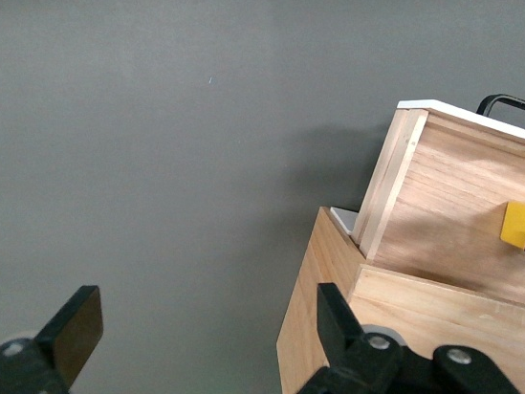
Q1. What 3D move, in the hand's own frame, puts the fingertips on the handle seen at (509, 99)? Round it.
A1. Move the gripper 0.31 m right, 0.12 m up and 0.25 m forward.

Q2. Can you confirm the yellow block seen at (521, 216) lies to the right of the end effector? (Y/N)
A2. Y

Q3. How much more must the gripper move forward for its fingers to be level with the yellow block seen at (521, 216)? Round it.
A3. Roughly 0.26 m.

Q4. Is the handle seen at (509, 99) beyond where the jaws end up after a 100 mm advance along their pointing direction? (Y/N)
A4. Y

